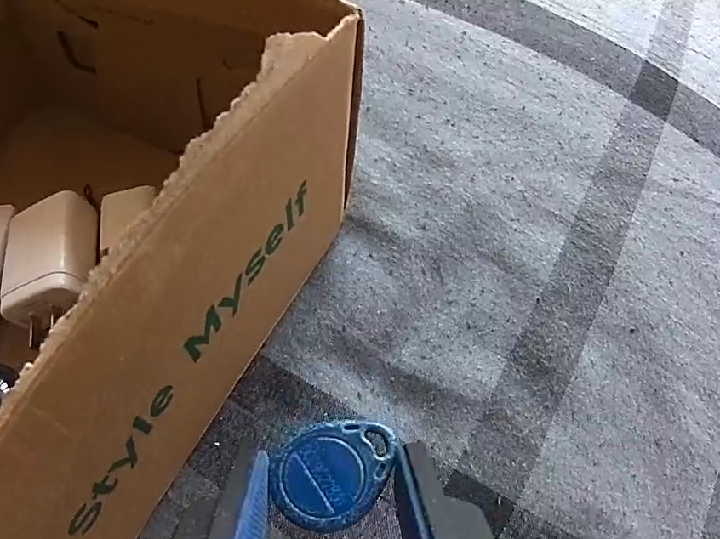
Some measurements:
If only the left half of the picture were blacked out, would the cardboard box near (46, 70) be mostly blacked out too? Yes
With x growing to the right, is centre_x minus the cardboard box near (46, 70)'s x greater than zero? Yes
